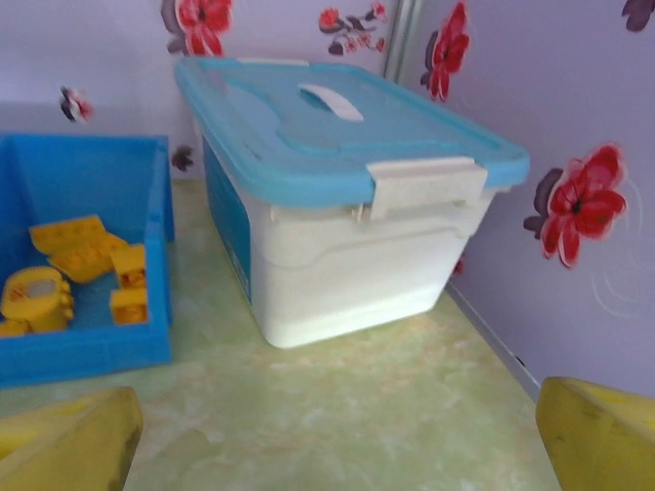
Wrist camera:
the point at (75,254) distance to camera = 38 centimeters
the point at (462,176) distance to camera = 28 centimeters
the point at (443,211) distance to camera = 31 centimeters
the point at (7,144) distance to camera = 37 centimeters
